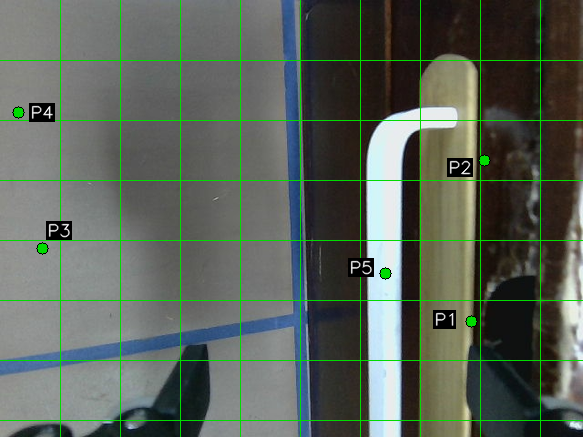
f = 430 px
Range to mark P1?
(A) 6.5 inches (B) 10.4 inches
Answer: (A)
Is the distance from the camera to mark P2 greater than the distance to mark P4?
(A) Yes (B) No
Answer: (B)
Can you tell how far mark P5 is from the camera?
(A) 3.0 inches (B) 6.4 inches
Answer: (B)
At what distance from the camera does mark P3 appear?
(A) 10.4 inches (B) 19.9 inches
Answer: (A)
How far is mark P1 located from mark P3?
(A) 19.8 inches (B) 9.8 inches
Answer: (B)
